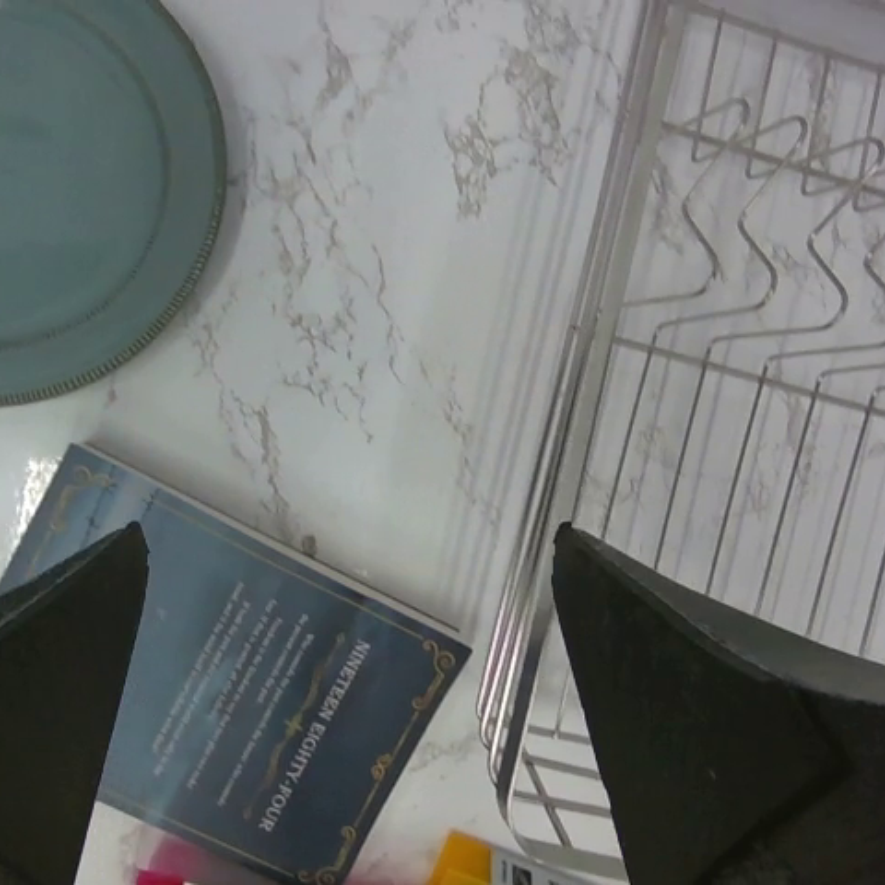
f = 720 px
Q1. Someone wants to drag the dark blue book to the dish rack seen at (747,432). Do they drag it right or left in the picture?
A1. right

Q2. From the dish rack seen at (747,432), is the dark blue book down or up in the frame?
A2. down

